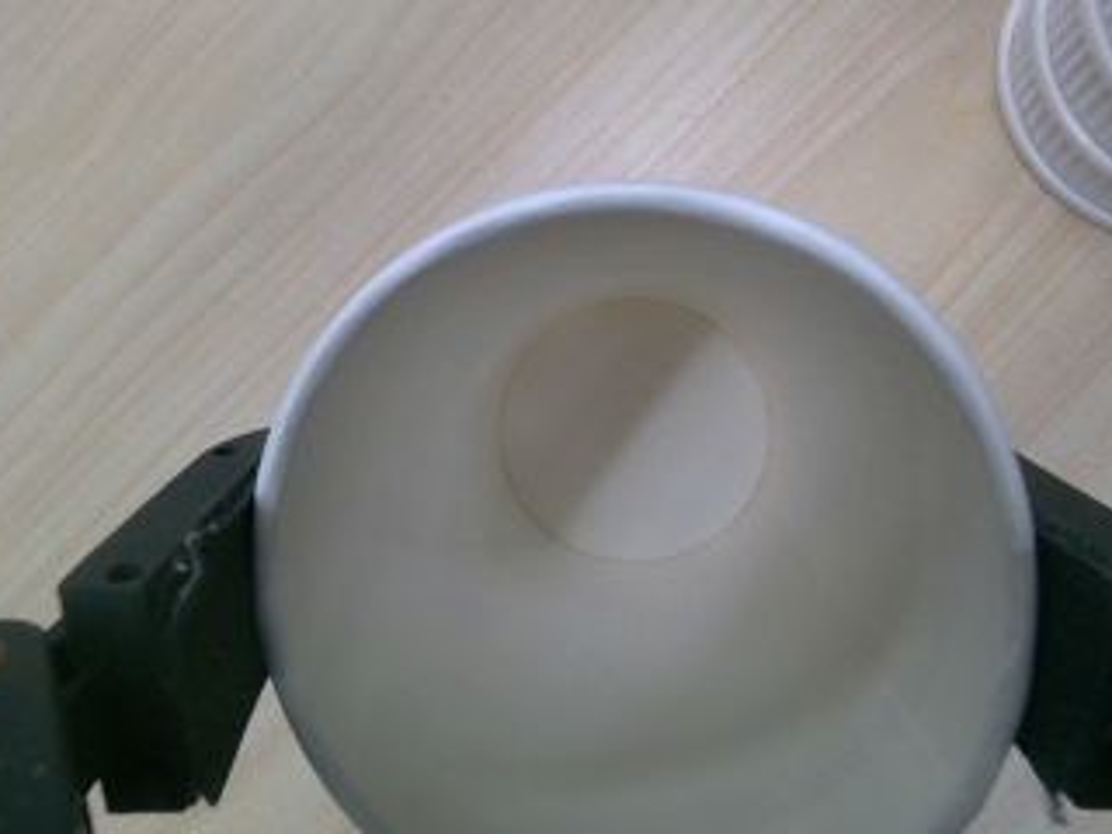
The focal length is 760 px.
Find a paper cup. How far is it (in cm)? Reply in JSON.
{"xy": [637, 522], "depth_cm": 12.7}
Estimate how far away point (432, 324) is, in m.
0.08
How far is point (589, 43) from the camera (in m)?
0.18
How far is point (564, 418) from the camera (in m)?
0.12
